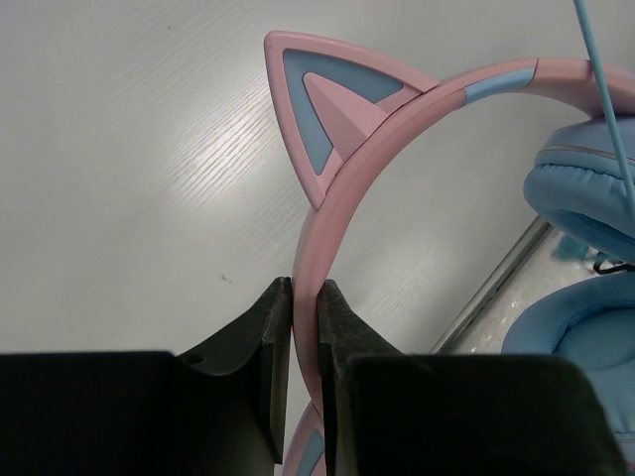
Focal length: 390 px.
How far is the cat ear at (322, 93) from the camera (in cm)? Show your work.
Actual span ≈ 4.3 cm
Opposite edges: (266, 39), (368, 137)
Span in pixels = sqrt((368 - 266)^2 + (137 - 39)^2) = 141 px
Depth = focal length * actual span / span in pixels = 390 * 4.3 / 141 = 11.9 cm
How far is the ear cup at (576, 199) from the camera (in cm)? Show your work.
Actual span ≈ 4.6 cm
Opposite edges: (557, 131), (590, 245)
Span in pixels = sqrt((590 - 557)^2 + (245 - 131)^2) = 119 px
Depth = focal length * actual span / span in pixels = 390 * 4.6 / 119 = 15.1 cm
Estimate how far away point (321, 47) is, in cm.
11.6
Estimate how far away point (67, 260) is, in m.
0.32
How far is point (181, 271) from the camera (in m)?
0.34
